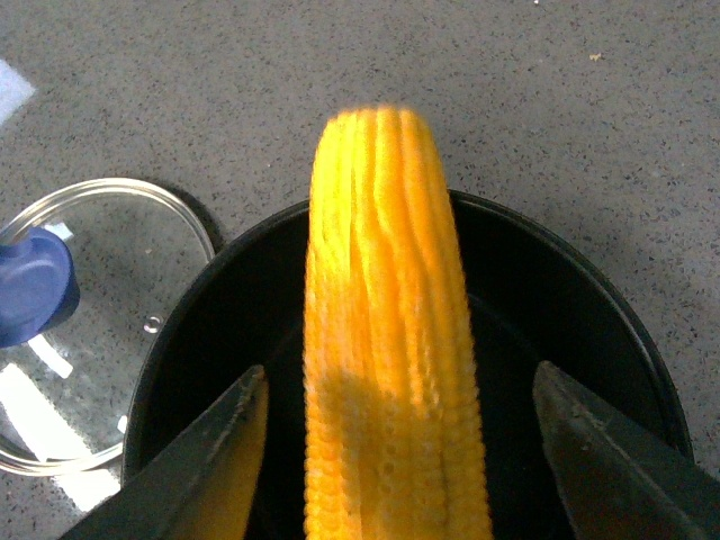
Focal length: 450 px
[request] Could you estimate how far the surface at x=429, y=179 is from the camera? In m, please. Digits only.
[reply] 0.120
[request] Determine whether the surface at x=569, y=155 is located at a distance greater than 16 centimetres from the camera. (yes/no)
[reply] yes
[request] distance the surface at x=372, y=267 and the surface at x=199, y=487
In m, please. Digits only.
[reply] 0.059
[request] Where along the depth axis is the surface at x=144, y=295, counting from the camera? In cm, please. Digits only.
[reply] 23.3
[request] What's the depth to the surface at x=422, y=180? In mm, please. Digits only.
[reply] 118
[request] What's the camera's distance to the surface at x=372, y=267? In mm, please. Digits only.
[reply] 107
